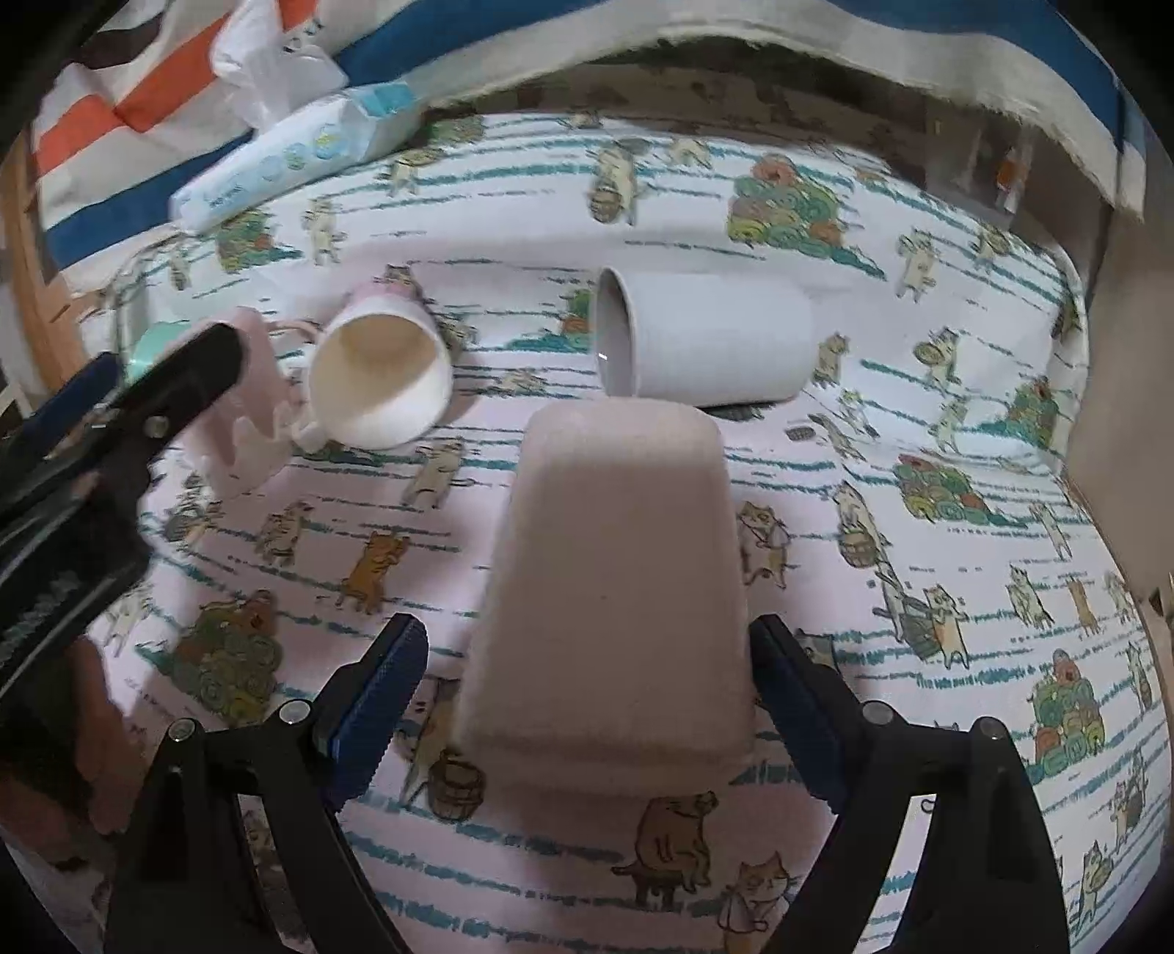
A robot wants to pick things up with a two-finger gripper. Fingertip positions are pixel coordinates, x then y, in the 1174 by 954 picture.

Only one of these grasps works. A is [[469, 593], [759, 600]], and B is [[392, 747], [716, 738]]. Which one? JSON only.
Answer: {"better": "A", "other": "finger_hits_object"}

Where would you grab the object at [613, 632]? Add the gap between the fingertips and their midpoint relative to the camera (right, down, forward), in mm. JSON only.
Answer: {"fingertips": [[475, 586], [759, 608]], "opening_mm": 87, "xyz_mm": [8, 31, 130]}

